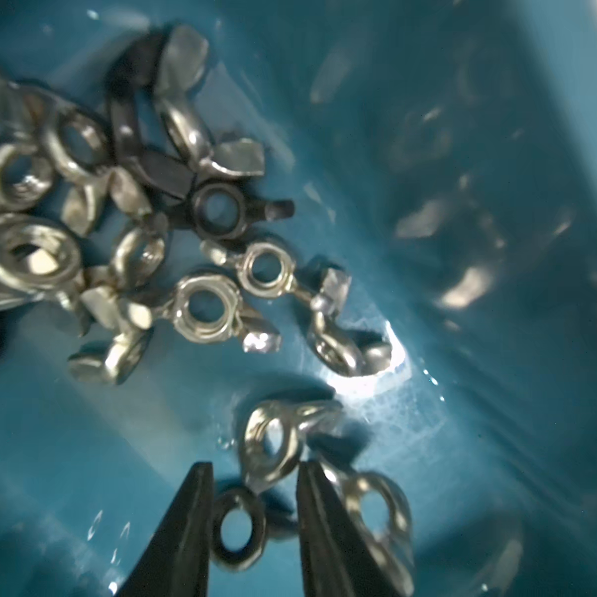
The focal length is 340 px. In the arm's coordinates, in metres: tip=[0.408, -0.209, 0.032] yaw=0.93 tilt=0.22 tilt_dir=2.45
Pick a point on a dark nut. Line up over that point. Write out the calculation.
Dark nut: pixel (239, 558)
Where the gripper would land: (256, 448)
Gap right in the image ≈ -0.005 m
Gap up in the image ≈ -0.030 m
Image right, in the arm's axes = (cos(yaw), sin(yaw)) = (cos(0.93), sin(0.93)) = (0.598, 0.802)
Image up, in the arm's axes = (-sin(yaw), cos(yaw)) = (-0.802, 0.598)
Move = gap right × image right + gap up × image up = -0.005 × (0.598, 0.802) + (-0.030) × (-0.802, 0.598) = (0.021, -0.022) m
Target = tip + move = (0.408, -0.209) + (0.021, -0.022) = (0.429, -0.231) m
Length of the move = √(0.021² + (-0.022)²) = 0.030 m
Lined up before moving (within 0.02 m)? 0.030 ≥ 0.02, so no
